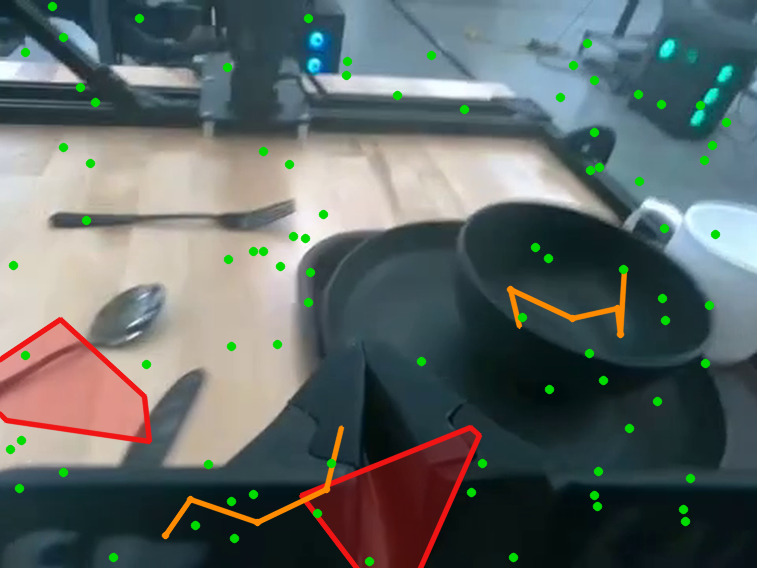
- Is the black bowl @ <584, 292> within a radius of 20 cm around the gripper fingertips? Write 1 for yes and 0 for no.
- 0
